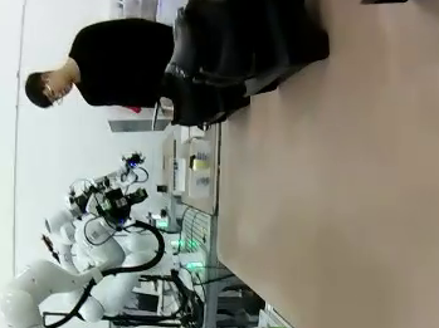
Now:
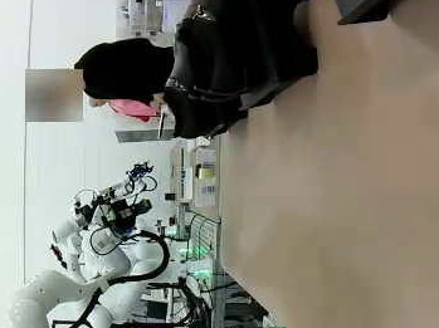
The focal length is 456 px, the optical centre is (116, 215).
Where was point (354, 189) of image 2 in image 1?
[368, 176]
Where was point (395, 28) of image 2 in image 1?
[416, 9]
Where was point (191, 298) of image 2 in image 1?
[184, 291]
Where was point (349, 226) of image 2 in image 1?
[362, 215]
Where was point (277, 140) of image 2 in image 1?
[282, 127]
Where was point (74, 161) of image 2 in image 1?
[66, 151]
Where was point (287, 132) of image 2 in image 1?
[293, 119]
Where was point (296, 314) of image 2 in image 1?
[301, 306]
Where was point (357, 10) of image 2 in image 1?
out of view
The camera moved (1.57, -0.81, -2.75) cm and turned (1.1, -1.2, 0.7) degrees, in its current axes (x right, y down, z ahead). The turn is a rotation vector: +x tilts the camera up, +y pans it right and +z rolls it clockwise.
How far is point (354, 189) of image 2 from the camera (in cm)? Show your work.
Same point in image 1: (368, 176)
Lens distortion: too large to triangulate
Depth by eye ≈ 47.3 cm
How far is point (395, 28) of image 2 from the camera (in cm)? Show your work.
Same point in image 1: (416, 9)
Lens distortion: too large to triangulate
Depth by eye ≈ 35.5 cm
